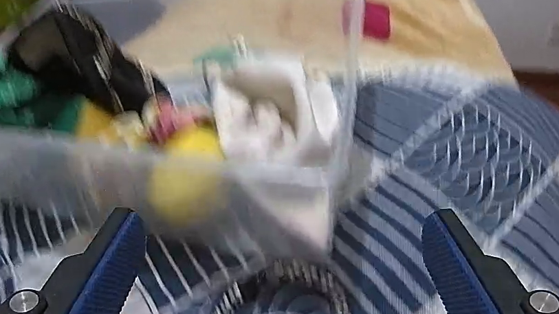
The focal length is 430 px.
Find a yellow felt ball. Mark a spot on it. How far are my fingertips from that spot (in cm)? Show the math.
Where the fingertips would meet: at (283, 226), depth ≈ 12.9 cm
Yellow felt ball: at (183, 193), depth ≈ 17.7 cm
Ahead = object depth - fingertip depth = 17.7 - 12.9 = 4.8 cm
Right of the fingertips ≈ -4.2 cm
Down from the fingertips ≈ 0.0 cm
Straight-line distance = sqrt(ahead^2 + right^2 + down^2) = sqrt(4.8^2 + (-4.2)^2 + 0.0^2) = 6.4 cm
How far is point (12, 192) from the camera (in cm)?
22.7
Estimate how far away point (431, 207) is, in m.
0.203
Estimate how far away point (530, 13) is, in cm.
150.3
